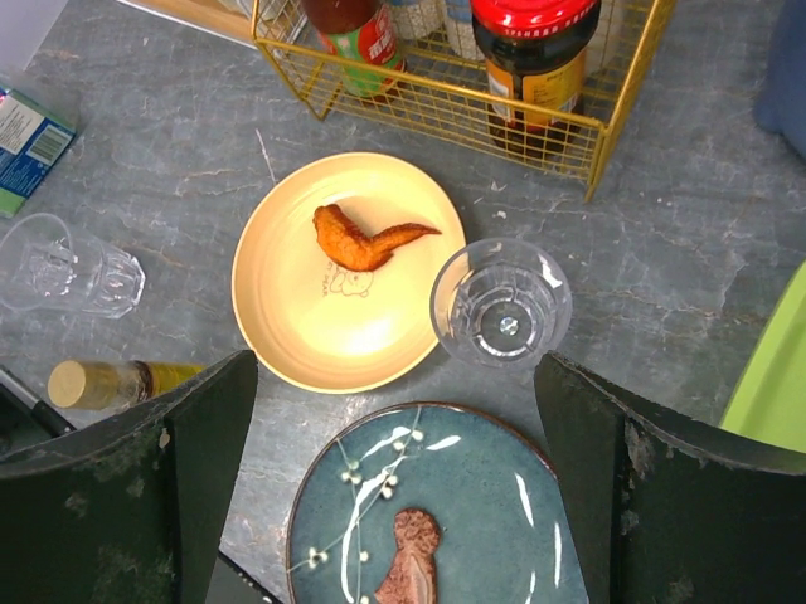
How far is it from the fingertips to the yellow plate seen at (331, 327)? Approximately 26.6 cm.
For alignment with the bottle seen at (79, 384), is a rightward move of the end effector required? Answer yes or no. No.
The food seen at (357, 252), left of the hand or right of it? Left.
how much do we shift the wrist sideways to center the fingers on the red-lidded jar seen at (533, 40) Right 6.9 cm.
